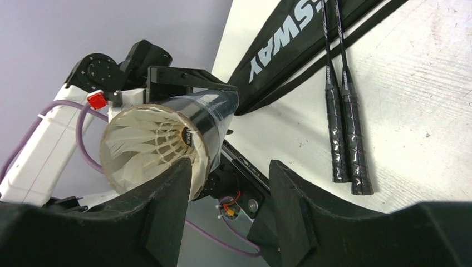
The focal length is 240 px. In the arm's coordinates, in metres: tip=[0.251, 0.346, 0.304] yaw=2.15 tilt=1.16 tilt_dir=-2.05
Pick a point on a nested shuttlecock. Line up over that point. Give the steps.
Nested shuttlecock: pixel (146, 146)
Going straight down, the gripper lands at: (388, 152)
Offset right in the image ~ -0.059 m
Offset up in the image ~ 0.010 m
Image right, in the arm's axes = (cos(yaw), sin(yaw)) = (cos(2.15), sin(2.15)) = (-0.547, 0.837)
Image up, in the arm's axes = (-sin(yaw), cos(yaw)) = (-0.837, -0.547)
Move = offset right * image right + offset up * image up = -0.059 * (-0.547, 0.837) + 0.010 * (-0.837, -0.547) = (0.024, -0.055) m
Target = tip + move = (0.251, 0.346) + (0.024, -0.055) = (0.275, 0.291) m
Distance to move = sqrt(0.024**2 + (-0.055)**2) = 0.060 m
Already lined up (within 0.02 m)? 0.060 >= 0.02, so no
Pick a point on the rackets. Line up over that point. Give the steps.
Rackets: pixel (348, 128)
Going straight down, the gripper lands at: (388, 152)
Offset right in the image ~ -0.049 m
Offset up in the image ~ 0.038 m
Image right, in the arm's axes = (cos(yaw), sin(yaw)) = (cos(2.15), sin(2.15)) = (-0.547, 0.837)
Image up, in the arm's axes = (-sin(yaw), cos(yaw)) = (-0.837, -0.547)
Move = offset right * image right + offset up * image up = -0.049 * (-0.547, 0.837) + 0.038 * (-0.837, -0.547) = (-0.005, -0.062) m
Target = tip + move = (0.251, 0.346) + (-0.005, -0.062) = (0.246, 0.284) m
Distance to move = sqrt((-0.005)**2 + (-0.062)**2) = 0.062 m
Already lined up (within 0.02 m)? 0.062 >= 0.02, so no
